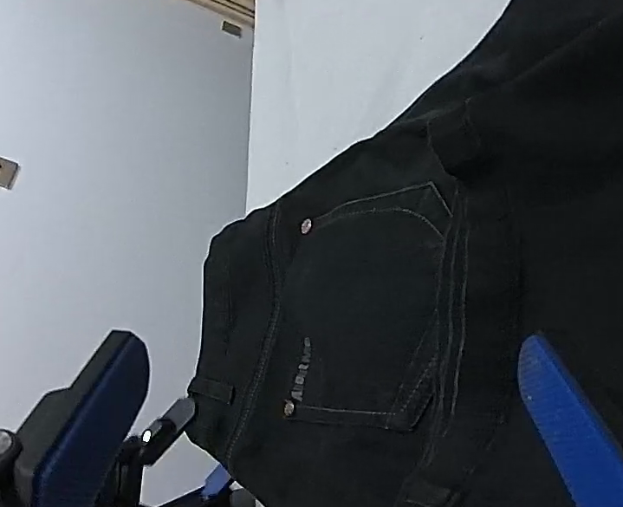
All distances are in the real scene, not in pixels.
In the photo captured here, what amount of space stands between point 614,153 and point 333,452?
0.584 feet

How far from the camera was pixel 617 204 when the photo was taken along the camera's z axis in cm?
14.7

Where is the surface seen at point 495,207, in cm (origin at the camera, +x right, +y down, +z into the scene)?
(6.8, -1.6, 19.1)

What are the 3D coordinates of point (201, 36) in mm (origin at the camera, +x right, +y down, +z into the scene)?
(-452, -862, 2005)

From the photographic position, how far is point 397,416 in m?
0.216

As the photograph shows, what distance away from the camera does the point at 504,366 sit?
0.176 m

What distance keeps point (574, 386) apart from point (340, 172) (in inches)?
8.74

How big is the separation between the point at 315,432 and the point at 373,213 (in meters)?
0.114

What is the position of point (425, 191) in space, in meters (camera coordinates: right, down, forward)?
(0.052, -0.028, 0.239)

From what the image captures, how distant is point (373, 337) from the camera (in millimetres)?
244

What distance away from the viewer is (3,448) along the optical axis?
0.234 ft

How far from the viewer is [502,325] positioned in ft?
0.590

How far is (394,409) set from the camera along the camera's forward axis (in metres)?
0.218

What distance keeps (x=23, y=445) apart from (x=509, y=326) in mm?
155

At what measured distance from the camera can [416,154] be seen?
247 millimetres

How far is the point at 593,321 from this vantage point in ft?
0.489

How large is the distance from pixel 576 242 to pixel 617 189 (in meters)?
0.023
